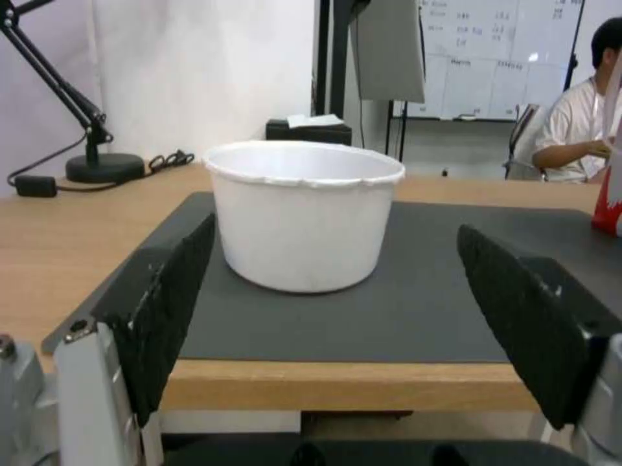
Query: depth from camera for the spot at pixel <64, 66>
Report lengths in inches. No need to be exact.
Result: 30 in.
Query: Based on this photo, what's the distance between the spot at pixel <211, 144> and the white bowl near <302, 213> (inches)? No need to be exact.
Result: 25 in.
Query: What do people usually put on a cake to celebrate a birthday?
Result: Candles
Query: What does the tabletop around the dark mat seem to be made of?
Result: Wood or wood laminate
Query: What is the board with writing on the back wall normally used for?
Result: It is used for writing notes or plans that can be wiped off later.
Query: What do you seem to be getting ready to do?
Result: Pick up the white tub
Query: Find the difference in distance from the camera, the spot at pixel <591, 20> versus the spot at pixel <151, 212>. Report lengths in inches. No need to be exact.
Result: 89 in.
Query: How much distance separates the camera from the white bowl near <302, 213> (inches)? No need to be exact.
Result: 11 in.
